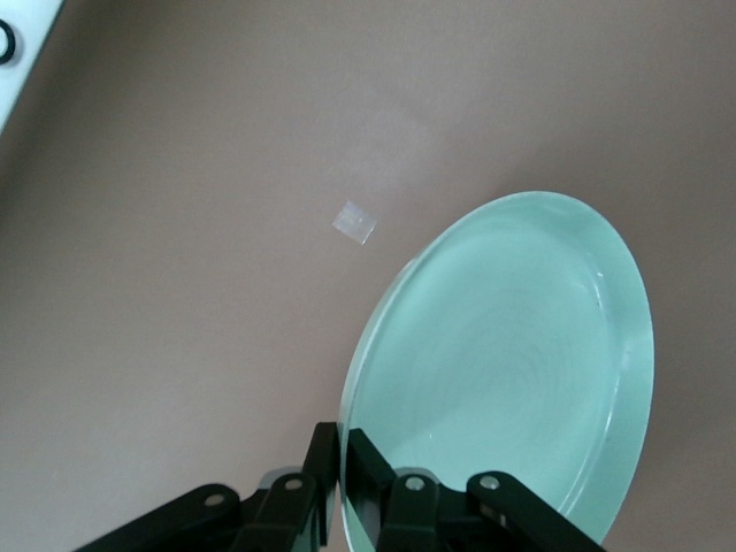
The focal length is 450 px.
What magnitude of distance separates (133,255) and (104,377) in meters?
0.132

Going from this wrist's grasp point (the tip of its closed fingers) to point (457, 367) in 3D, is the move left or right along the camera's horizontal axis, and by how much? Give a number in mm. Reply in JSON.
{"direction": "right", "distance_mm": 41}

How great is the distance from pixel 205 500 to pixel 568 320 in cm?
14.9

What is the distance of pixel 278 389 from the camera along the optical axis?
1.345ft

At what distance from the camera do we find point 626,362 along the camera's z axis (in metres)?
0.210

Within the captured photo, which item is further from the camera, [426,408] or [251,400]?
[251,400]

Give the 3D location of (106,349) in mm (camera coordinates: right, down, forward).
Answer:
(-253, 65, 422)

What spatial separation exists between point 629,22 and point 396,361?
12.16 inches

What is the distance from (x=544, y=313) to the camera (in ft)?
0.581

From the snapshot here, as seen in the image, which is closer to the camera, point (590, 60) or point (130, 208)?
point (590, 60)

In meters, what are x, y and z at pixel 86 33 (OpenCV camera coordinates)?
(-0.226, -0.196, 0.351)

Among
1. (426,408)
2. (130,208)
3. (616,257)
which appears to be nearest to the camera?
(426,408)

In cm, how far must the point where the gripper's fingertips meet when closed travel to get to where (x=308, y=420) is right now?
26.3

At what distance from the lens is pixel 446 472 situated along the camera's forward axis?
0.164 meters

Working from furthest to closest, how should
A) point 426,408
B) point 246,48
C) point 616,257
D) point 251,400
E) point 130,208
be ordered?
1. point 251,400
2. point 130,208
3. point 246,48
4. point 616,257
5. point 426,408

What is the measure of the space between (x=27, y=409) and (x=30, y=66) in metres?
0.329

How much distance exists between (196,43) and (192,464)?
0.384 meters

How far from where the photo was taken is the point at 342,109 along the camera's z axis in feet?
1.121

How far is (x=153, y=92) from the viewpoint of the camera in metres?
0.355

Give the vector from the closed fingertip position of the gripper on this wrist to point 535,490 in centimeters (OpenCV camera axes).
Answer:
(8.1, 2.8, 2.6)

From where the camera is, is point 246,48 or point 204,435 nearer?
point 246,48

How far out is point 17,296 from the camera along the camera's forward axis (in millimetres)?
419

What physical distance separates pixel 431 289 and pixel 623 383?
12.6 centimetres

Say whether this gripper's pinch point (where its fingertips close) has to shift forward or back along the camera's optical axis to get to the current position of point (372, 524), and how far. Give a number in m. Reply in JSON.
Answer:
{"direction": "back", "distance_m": 0.071}

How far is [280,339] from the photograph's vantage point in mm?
397

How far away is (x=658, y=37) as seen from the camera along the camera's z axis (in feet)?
0.999

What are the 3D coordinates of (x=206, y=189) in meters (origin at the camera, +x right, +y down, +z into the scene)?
(-0.138, -0.077, 0.370)
